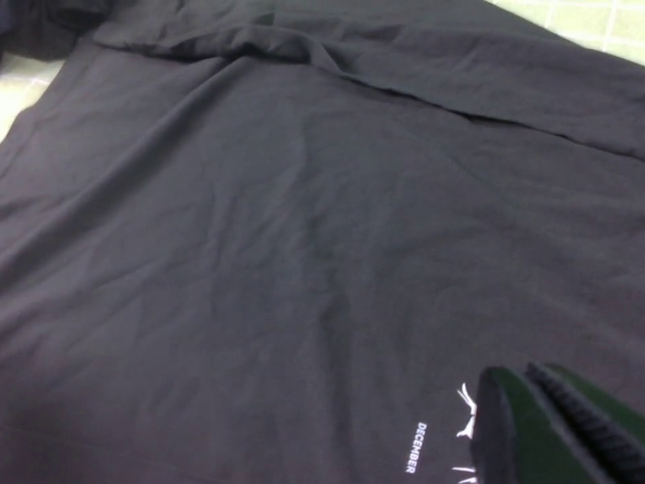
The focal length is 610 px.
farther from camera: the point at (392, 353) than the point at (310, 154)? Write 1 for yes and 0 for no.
0
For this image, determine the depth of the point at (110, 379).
approx. 0.39 metres
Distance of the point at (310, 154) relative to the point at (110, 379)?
approx. 0.22 metres
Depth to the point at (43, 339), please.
approx. 0.41 metres
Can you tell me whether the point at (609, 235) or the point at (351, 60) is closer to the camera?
the point at (609, 235)
